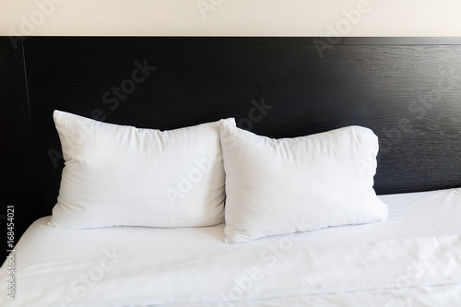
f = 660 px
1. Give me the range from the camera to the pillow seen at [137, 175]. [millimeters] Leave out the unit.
2498
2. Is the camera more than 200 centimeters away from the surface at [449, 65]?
yes
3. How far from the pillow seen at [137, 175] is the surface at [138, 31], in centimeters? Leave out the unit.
60.1
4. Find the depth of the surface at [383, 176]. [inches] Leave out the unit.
116.2
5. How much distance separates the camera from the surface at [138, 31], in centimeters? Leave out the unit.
267.3
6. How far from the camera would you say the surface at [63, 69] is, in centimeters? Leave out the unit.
261.0
